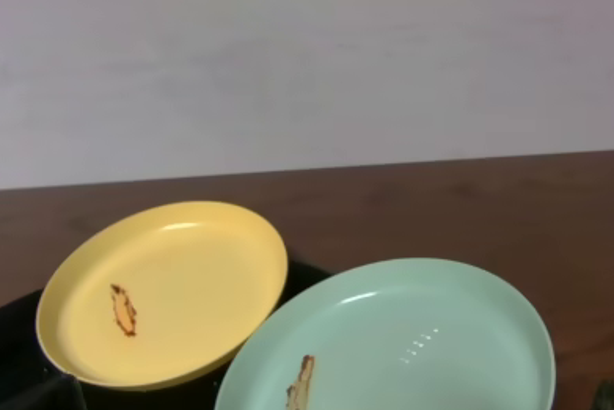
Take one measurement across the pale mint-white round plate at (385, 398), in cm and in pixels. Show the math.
Actual span: about 18.0 cm
Opposite edges: (220, 390), (553, 390)
Span in the image = 553 - 220 = 333 px
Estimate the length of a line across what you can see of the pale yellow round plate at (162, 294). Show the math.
Actual span: about 17.8 cm
Opposite edges: (40, 345), (282, 248)
Span in the image = sqrt((282 - 40)^2 + (345 - 248)^2) = 261 px
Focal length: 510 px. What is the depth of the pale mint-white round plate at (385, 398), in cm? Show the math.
Depth = focal length * actual span / span in the image = 510 * 18.0 / 333 = 27.6 cm
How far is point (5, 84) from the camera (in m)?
0.56
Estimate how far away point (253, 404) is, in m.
0.29
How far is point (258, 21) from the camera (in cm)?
51.7
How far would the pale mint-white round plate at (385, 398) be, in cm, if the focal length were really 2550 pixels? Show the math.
Depth = focal length * actual span / span in the image = 2550 * 18.0 / 333 = 137.8 cm
